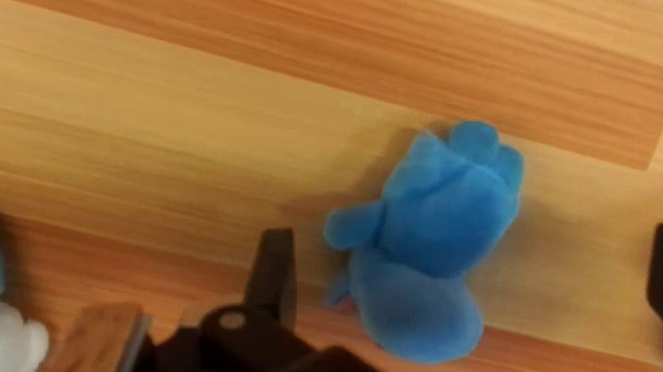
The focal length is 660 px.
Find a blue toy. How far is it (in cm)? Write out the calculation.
Pixel: (418, 236)
Opposite edges: (383, 346), (444, 141)
Span in the image = √((444 - 383)² + (346 - 141)²) = 214 px
True span ≈ 5.8 cm
Depth = focal length × true span / span in the image = 660 × 5.8 / 214 = 17.9 cm
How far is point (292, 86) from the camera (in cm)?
19.0
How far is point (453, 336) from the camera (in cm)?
17.4
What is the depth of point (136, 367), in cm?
10.1
